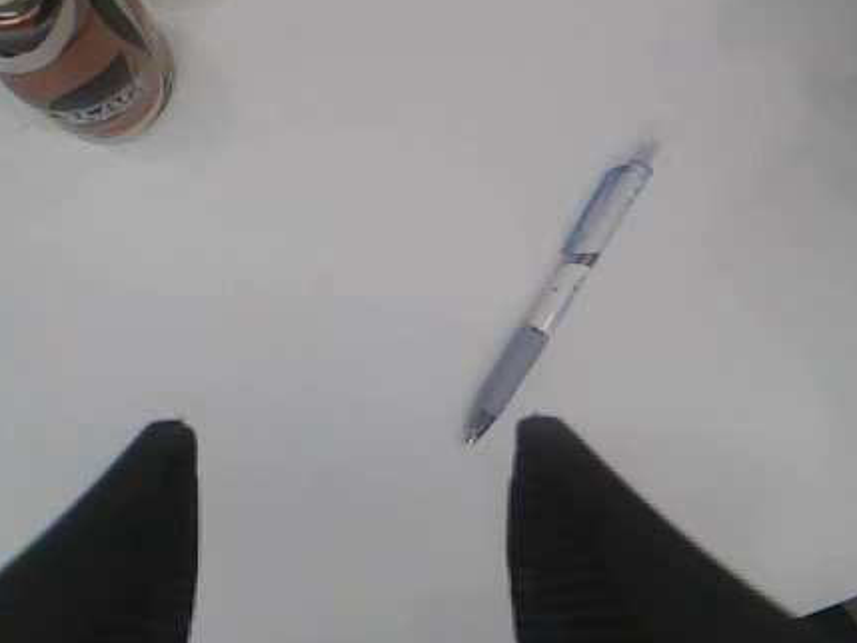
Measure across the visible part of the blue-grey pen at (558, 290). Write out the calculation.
Real size ≈ 13.7 cm
Endpoints: (468, 441), (636, 160)
Apparent size = √((636 - 468)² + (441 - 160)²) = 327 px
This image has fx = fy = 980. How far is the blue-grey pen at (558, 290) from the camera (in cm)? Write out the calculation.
Depth = focal length · real size / apparent size = 980 · 13.7 / 327 = 41.1 cm
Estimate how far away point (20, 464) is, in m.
0.413
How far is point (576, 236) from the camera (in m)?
0.415
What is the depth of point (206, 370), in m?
0.415
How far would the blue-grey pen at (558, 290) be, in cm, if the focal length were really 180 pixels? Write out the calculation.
Depth = focal length · real size / apparent size = 180 · 13.7 / 327 = 7.5 cm
